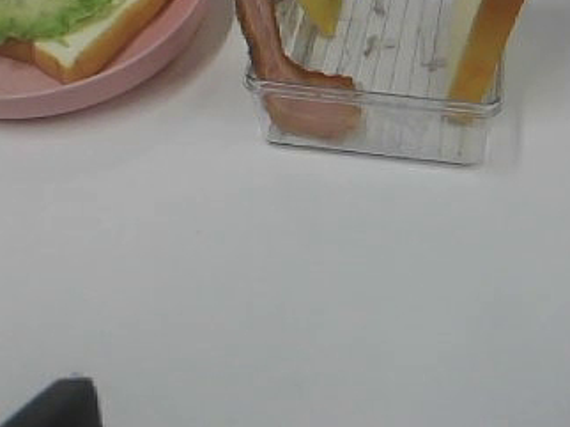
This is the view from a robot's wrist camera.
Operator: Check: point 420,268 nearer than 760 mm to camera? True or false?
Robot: True
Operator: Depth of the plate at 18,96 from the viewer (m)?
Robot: The camera is 0.482 m from the plate at 18,96.
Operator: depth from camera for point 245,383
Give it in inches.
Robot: Approximately 15.6 in.
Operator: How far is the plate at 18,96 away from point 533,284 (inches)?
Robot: Just about 11.2 in.
